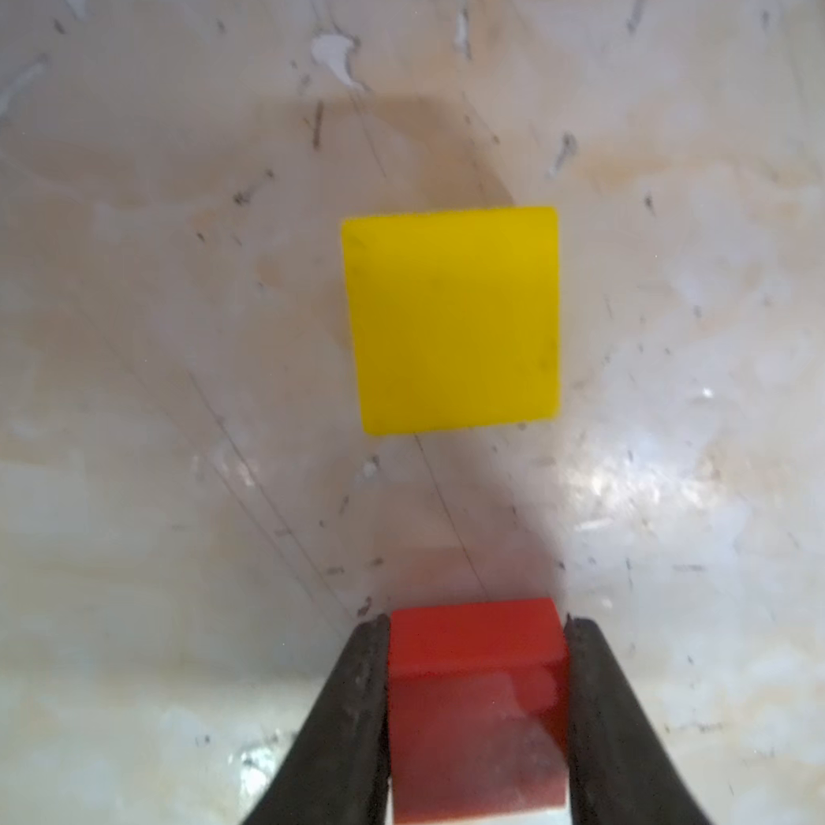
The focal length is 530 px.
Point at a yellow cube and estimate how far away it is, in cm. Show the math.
Pixel: (449, 278)
Edge pixels: (352, 326), (558, 313)
Size in the image = √((558 - 352)² + (326 - 313)²) = 206 px
Physical size ≈ 2.4 cm
Depth = focal length × physical size / size in the image = 530 × 2.4 / 206 = 6.2 cm
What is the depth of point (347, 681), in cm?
7.9
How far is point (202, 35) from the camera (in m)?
0.075
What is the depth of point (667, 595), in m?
0.105
